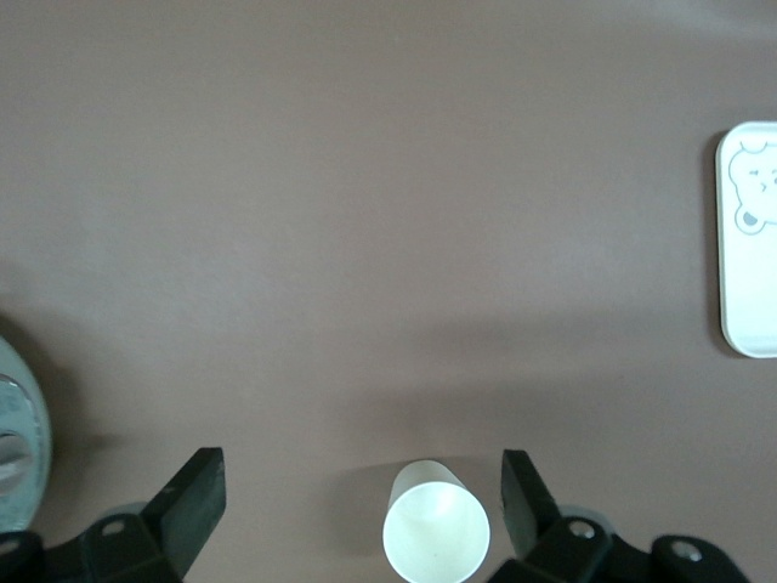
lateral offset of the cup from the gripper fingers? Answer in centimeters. 4.0 centimeters to the right
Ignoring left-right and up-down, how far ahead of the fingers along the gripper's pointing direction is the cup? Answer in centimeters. 22.7 centimeters
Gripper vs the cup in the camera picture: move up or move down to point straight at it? down
